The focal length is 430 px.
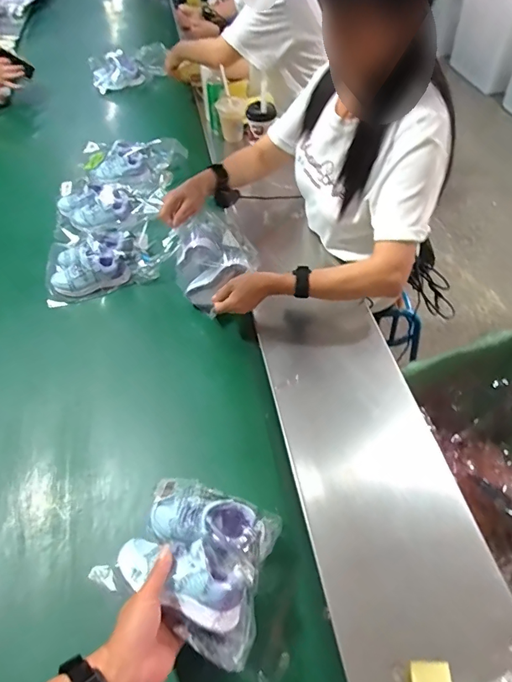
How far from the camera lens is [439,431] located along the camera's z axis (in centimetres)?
116.5

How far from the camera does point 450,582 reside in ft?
1.995

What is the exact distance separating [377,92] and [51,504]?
2.911ft

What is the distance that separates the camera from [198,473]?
753mm

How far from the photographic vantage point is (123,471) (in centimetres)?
75.5

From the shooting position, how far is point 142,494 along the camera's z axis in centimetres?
72.1

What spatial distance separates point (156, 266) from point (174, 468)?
0.492m

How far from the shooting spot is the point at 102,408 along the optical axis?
0.855 meters

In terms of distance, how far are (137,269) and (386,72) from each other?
0.660m

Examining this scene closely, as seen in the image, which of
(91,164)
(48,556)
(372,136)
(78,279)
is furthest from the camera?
(91,164)

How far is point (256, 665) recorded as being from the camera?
1.900 ft

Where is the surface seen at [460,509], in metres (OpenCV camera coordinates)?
(0.303, 0.250, 0.643)

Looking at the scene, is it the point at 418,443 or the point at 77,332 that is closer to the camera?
the point at 418,443

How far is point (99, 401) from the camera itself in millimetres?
865

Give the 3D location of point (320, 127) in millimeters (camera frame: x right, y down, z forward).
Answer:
(140, -460, 934)

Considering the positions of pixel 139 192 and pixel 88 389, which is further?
pixel 139 192

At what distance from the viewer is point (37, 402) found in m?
0.864

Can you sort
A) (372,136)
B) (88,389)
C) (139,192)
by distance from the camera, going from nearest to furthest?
(372,136), (88,389), (139,192)

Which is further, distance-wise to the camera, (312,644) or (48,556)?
(48,556)

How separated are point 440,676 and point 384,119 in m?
0.840

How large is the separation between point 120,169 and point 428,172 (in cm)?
91.8

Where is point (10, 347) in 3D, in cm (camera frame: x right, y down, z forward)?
(-53.9, 1.4, 95.4)

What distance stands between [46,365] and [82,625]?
50.7 cm
